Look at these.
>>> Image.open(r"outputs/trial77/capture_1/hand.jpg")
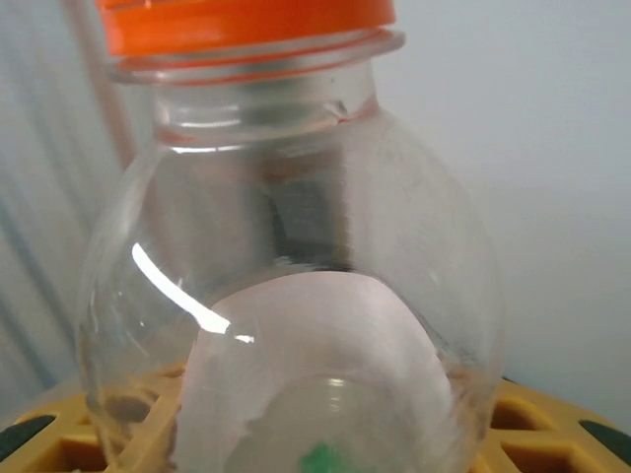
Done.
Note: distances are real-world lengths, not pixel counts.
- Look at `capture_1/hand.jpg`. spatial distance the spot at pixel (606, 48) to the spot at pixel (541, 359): 46.1 centimetres
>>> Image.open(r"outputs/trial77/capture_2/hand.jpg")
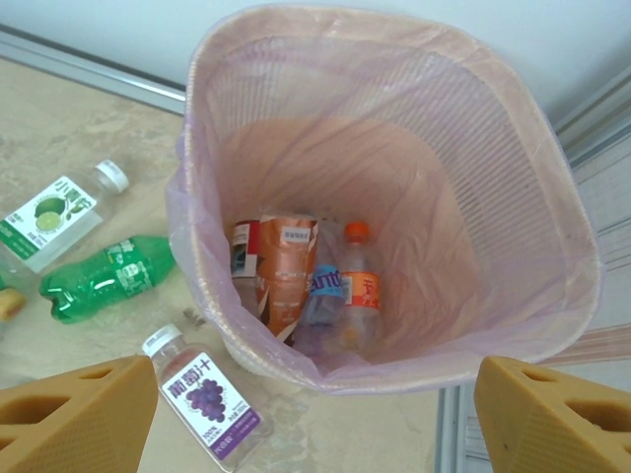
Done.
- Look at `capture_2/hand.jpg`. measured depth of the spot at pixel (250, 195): 43.5 centimetres
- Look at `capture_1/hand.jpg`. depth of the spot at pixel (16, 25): 58.7 centimetres
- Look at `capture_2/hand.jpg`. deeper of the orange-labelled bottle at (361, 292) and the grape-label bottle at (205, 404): the orange-labelled bottle
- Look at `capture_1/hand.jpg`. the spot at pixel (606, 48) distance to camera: 40.6 centimetres
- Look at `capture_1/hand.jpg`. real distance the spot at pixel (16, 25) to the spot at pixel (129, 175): 28.0 centimetres
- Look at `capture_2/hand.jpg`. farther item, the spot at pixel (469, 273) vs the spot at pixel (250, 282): the spot at pixel (250, 282)
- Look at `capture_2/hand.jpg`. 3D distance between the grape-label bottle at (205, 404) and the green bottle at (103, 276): 16.6 centimetres
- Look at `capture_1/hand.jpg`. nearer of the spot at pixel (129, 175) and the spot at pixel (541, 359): the spot at pixel (541, 359)
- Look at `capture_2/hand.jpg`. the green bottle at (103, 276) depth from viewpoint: 39.5 centimetres
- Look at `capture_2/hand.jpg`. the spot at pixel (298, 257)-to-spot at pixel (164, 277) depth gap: 7.5 centimetres
